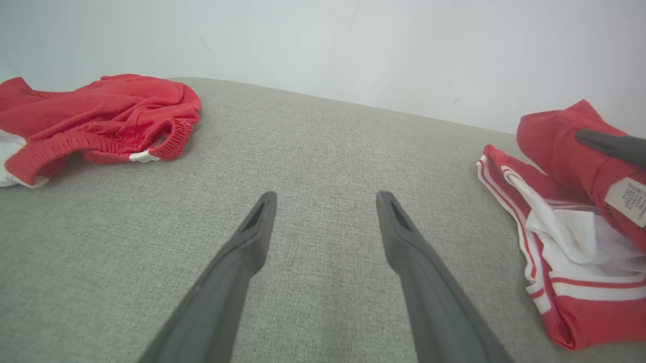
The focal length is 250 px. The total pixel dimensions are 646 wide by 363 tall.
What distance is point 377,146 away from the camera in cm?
28.8

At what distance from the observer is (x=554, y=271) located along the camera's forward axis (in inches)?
6.77

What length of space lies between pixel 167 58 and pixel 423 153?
0.62 metres

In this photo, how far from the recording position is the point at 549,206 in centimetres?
19.1

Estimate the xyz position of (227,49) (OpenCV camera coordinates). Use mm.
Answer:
(-215, -321, 535)

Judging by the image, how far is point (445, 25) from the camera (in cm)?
47.4

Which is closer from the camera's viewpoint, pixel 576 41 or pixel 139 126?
pixel 139 126

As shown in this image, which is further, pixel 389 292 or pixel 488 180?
pixel 488 180

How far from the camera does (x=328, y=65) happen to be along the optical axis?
0.54m

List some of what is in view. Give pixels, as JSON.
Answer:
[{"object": "white label", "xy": [626, 198]}]

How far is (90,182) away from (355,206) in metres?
0.22

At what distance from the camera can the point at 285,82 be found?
0.57 meters

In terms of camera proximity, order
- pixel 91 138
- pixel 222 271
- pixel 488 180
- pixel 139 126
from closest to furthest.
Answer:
pixel 222 271, pixel 91 138, pixel 139 126, pixel 488 180

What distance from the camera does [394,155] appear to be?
277 millimetres

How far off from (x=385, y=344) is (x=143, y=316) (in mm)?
142

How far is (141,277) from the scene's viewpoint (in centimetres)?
15.0

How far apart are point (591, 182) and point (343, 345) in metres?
0.21

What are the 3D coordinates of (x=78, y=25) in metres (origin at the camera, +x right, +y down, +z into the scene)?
(-0.570, -0.388, 0.522)
